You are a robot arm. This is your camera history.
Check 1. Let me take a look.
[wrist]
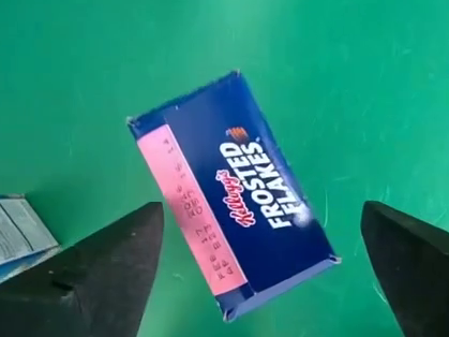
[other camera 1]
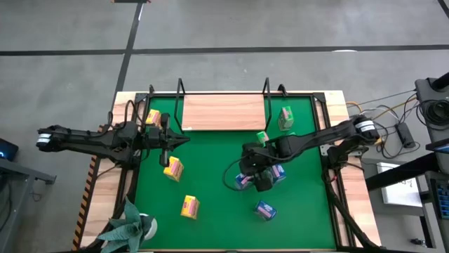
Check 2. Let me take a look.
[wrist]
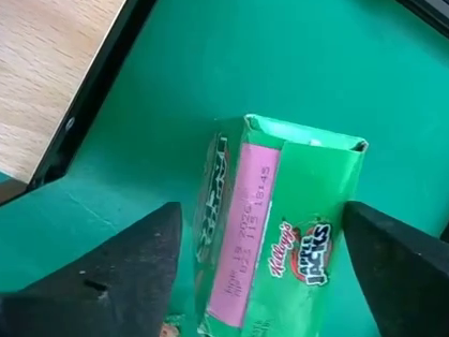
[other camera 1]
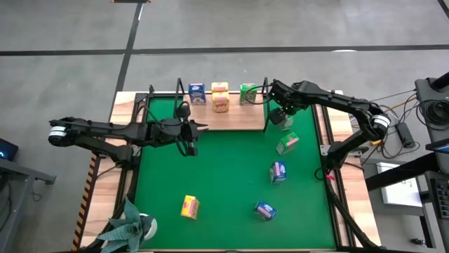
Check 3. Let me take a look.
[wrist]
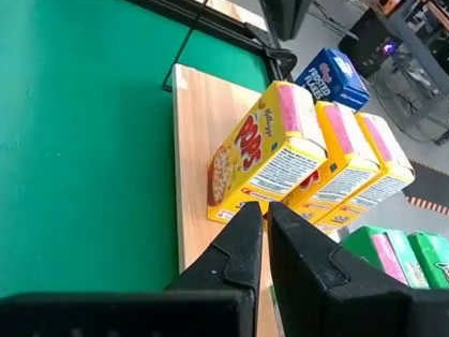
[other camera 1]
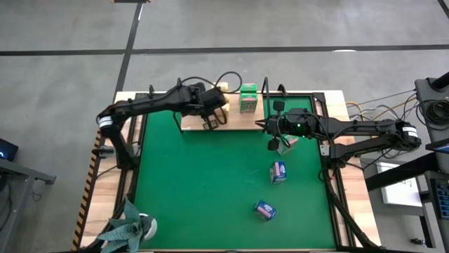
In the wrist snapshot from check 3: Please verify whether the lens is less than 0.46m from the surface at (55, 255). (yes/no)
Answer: yes
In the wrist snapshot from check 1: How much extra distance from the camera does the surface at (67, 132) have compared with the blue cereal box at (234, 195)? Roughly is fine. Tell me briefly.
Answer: By about 0.14m.
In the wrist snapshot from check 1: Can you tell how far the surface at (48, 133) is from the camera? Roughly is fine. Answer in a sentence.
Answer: The camera is 0.23m from the surface at (48, 133).
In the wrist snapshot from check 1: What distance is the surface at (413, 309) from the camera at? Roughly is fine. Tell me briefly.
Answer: Close to 0.08m.
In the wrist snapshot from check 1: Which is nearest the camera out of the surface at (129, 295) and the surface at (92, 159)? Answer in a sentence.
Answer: The surface at (129, 295) is closest.
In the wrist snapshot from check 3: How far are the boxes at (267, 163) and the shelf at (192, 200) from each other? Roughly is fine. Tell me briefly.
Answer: About 0.10m apart.
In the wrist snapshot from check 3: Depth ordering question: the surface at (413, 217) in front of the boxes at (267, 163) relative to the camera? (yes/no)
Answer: no
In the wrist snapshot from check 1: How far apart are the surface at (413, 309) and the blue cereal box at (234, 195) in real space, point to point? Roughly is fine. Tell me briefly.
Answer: About 0.05m, straight-line.
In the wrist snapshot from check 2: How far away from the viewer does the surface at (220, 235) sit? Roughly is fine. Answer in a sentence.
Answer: I'd say 0.11m.
